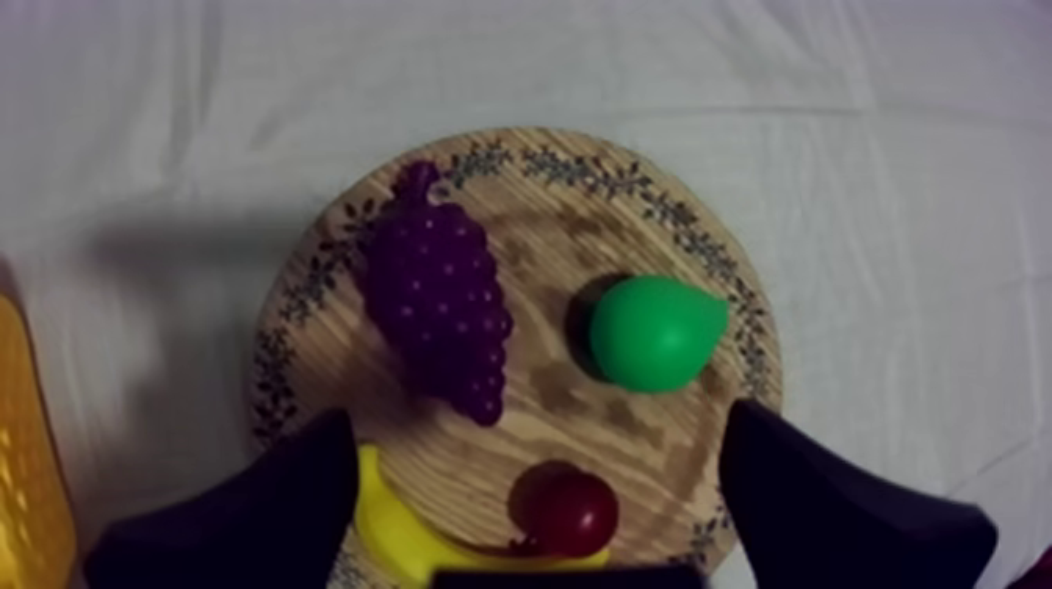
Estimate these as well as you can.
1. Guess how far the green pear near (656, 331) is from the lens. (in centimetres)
Looks like 30.9 cm.
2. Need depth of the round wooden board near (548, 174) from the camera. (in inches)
I'd say 13.9 in.
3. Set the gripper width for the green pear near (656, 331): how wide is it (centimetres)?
I'd put it at 7.0 cm.
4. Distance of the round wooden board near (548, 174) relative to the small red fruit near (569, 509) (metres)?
I'd say 0.190 m.
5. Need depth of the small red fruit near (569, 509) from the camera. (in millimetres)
Its depth is about 305 mm.
